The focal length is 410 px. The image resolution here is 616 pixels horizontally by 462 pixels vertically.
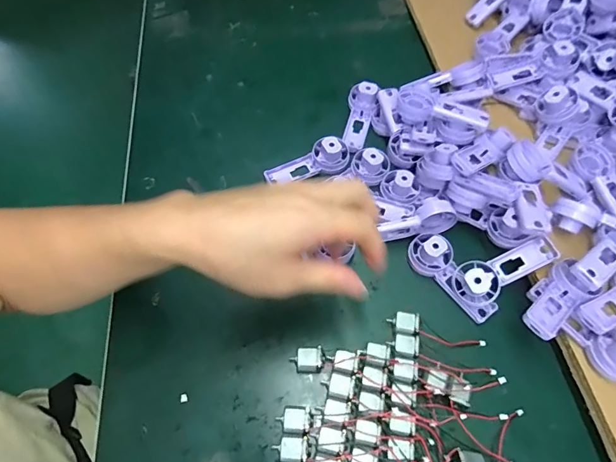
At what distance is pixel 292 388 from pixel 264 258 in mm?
149

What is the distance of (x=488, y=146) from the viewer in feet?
1.336

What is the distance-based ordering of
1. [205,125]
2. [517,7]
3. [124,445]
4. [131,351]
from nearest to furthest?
[124,445]
[131,351]
[205,125]
[517,7]

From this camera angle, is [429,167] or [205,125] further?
[205,125]

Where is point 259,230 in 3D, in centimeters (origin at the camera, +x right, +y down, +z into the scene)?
(-2.9, 0.0, 24.4)

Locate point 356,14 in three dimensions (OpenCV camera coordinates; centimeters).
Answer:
(6.8, -30.1, 56.9)

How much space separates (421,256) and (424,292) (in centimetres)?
3.4

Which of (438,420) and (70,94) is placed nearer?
(438,420)

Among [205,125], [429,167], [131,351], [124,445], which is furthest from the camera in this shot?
[205,125]

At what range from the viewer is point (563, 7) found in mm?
473

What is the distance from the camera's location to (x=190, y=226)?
244 millimetres

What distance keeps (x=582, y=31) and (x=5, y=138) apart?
6.140 ft

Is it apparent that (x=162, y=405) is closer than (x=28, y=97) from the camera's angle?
Yes

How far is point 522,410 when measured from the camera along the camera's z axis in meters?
0.333

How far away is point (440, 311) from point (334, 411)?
132 millimetres

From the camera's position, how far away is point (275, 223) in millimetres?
246

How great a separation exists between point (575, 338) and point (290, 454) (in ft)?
0.794

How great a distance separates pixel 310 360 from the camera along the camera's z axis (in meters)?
0.338

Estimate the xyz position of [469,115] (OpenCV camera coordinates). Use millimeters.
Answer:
(163, -116, 414)

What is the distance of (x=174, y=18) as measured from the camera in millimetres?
569

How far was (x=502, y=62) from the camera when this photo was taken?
1.549 feet

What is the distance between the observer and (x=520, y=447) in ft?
1.054

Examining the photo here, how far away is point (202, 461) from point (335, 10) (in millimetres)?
564
